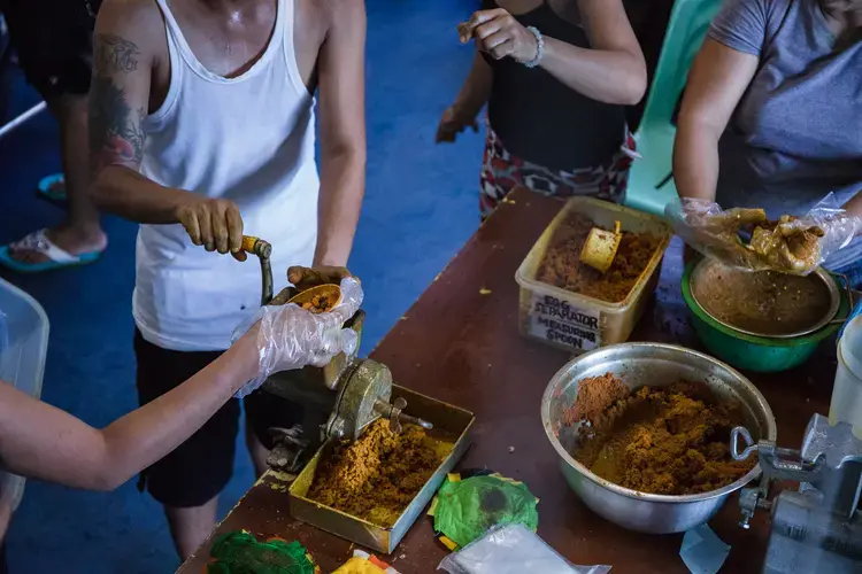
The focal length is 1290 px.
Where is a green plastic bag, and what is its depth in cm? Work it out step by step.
Location: (482, 506)
Endpoints: (433, 513), (537, 499)
Span in the image = √((537 - 433)² + (513 - 499)²) = 105 px
Real span ≈ 15.5 cm
Depth = focal length × real span / span in the image = 1290 × 15.5 / 105 = 190.4 cm
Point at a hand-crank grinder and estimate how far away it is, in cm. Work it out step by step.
Location: (325, 388)
Endpoints: (256, 239), (348, 439)
Span in the image = √((348 - 256)² + (439 - 239)²) = 220 px
Real span ≈ 32.5 cm
Depth = focal length × real span / span in the image = 1290 × 32.5 / 220 = 190.6 cm
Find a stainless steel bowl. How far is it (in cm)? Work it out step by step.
Location: (652, 375)
Endpoints: (562, 467), (753, 385)
Span in the image = √((753 - 562)² + (467 - 385)²) = 208 px
Real span ≈ 32.1 cm
Depth = focal length × real span / span in the image = 1290 × 32.1 / 208 = 199.1 cm
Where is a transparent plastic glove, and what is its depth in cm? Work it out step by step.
Location: (301, 335)
Endpoints: (235, 395), (361, 303)
Span in the image = √((361 - 235)² + (395 - 303)²) = 156 px
Real span ≈ 22.3 cm
Depth = focal length × real span / span in the image = 1290 × 22.3 / 156 = 184.4 cm
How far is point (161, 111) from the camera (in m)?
2.148
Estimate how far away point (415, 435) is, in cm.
199.6
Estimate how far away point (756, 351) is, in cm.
210.3
